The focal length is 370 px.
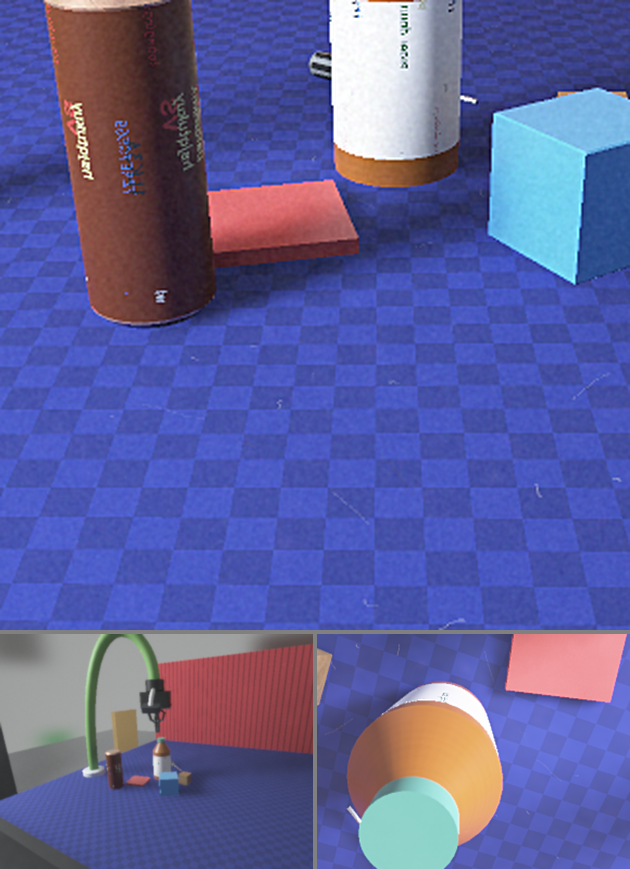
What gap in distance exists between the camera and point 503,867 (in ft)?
0.96

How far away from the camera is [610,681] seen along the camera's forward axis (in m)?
0.25

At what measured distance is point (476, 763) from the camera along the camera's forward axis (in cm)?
14.2

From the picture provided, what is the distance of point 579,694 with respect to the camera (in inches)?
9.84

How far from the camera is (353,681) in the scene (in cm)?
25.3

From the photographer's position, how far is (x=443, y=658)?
0.820 ft
